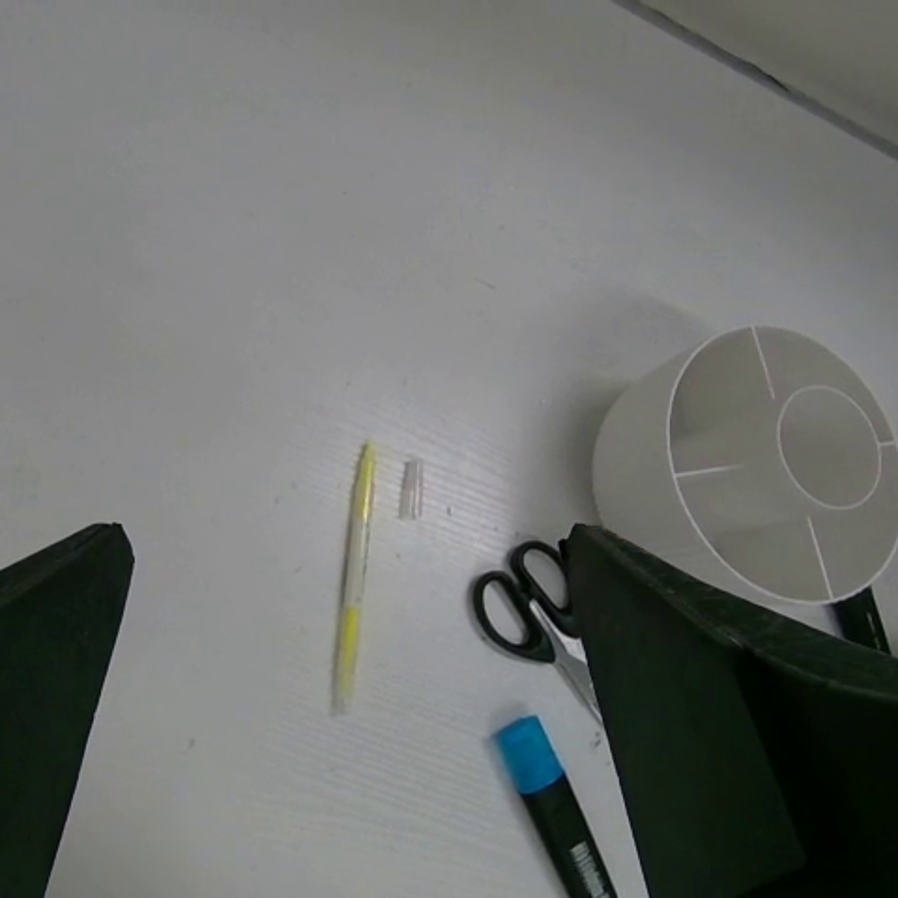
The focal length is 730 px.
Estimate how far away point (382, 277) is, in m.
0.443
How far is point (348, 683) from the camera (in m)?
0.382
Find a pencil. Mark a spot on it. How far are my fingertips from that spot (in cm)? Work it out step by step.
Where the fingertips would meet: pixel (346, 539), depth: about 14.9 cm
Pencil: pixel (356, 579), depth: about 39.3 cm
Ahead = object depth - fingertip depth = 39.3 - 14.9 = 24.4 cm
Right of the fingertips: about -0.5 cm
Down from the fingertips: about 4.8 cm
Distance = sqrt(ahead^2 + right^2 + down^2) = sqrt(24.4^2 + (-0.5)^2 + 4.8^2) = 24.9 cm
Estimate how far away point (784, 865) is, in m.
0.075
